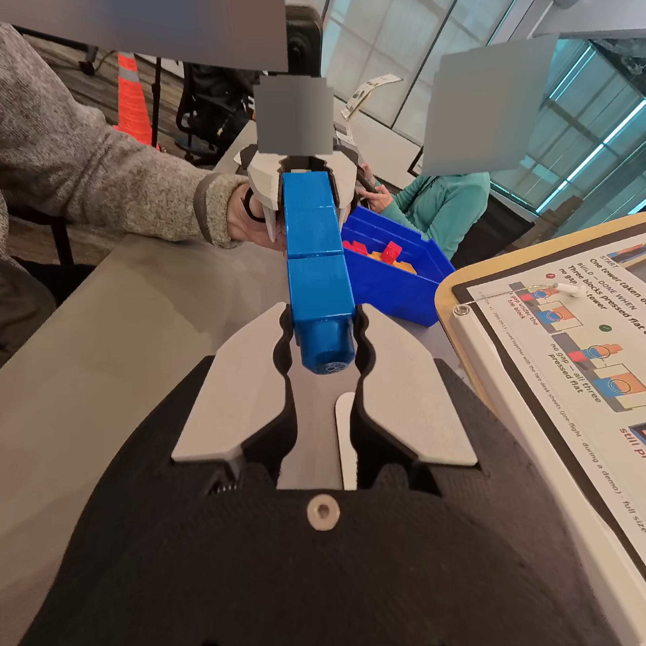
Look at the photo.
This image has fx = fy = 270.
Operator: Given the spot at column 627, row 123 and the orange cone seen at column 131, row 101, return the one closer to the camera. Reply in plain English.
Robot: It's the orange cone seen at column 131, row 101.
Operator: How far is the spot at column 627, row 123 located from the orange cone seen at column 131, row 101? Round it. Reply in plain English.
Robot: ~6.8 m
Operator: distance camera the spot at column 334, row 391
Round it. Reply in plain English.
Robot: I'd estimate 0.3 m.
